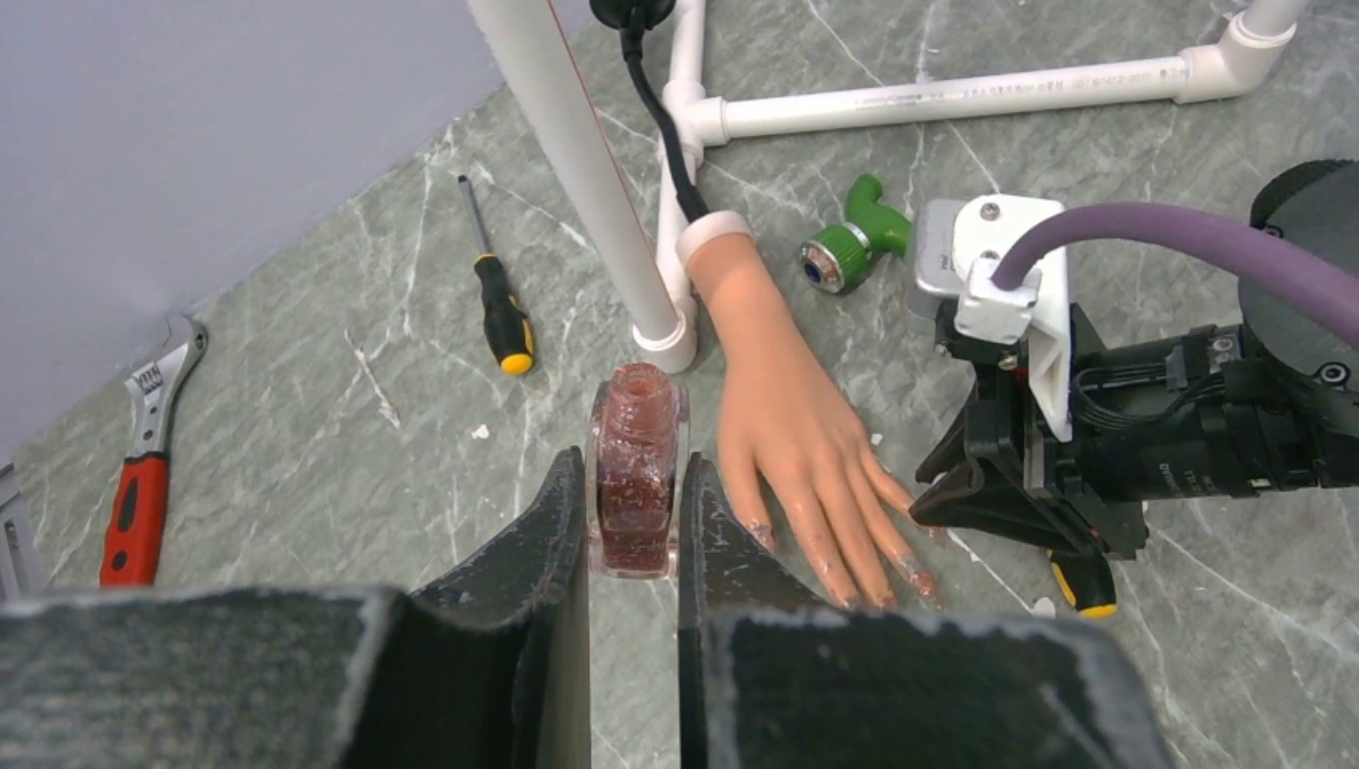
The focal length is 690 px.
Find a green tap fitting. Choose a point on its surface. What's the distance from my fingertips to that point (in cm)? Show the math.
Where the fingertips would meet: pixel (649, 470), depth ≈ 14.9 cm
Green tap fitting: pixel (875, 231), depth ≈ 44.2 cm
Forward = object depth − fingertip depth = 44.2 − 14.9 = 29.3 cm
Right of the fingertips ≈ 13.3 cm
Down from the fingertips ≈ -11.8 cm
Distance = √(forward² + right² + down²) = √(29.3² + 13.3² + (-11.8)²) = 34.3 cm
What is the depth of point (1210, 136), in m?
0.445
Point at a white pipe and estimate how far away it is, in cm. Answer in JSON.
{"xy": [553, 88], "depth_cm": 24.3}
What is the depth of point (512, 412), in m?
0.475
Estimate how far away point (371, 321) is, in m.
0.533
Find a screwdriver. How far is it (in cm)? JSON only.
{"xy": [507, 321], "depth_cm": 47.5}
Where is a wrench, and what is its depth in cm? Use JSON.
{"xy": [157, 377], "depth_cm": 54.1}
